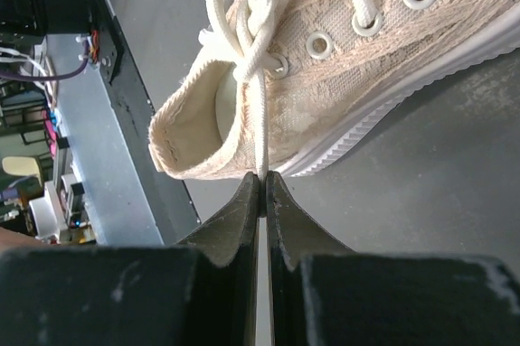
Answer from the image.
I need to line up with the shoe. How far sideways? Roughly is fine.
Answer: Right: 1 inch.
